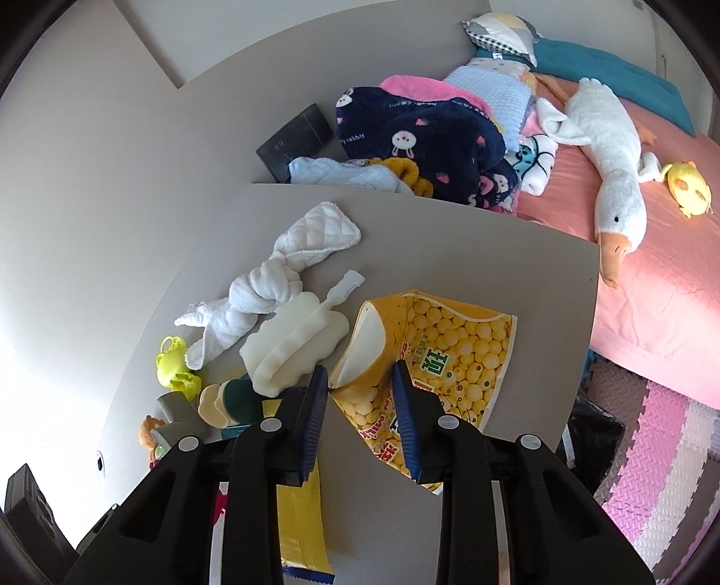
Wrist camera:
Is pixel (460, 288) or is the yellow snack bag located at (441, 356) the farther one from the camera?
1) the yellow snack bag located at (441, 356)
2) pixel (460, 288)
=> 2) pixel (460, 288)
Is pixel (439, 455) less than 0.04 m away from where the picture was taken?
1) Yes
2) No
=> 2) No
From this vantage point, how far off is pixel (331, 92)?
1) 0.936 m
2) 0.465 m
=> 2) 0.465 m
Report the depth value at pixel (557, 322).
1) 0.279 m
2) 0.160 m
=> 2) 0.160 m
